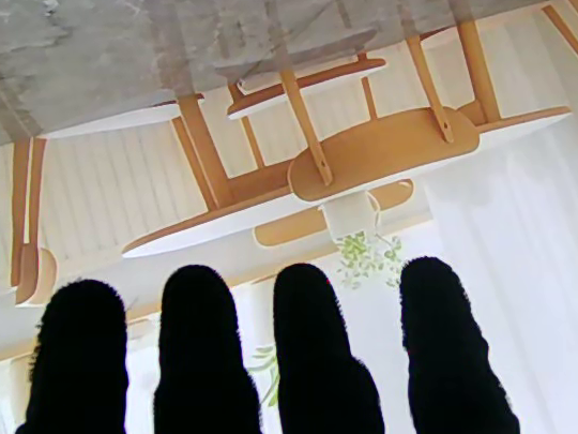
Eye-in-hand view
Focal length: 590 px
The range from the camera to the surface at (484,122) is 20.3 inches.
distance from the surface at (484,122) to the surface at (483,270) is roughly 5.4 inches
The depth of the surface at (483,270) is 19.3 inches.
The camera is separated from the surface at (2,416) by 20.1 inches.
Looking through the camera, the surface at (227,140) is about 21.5 inches away.
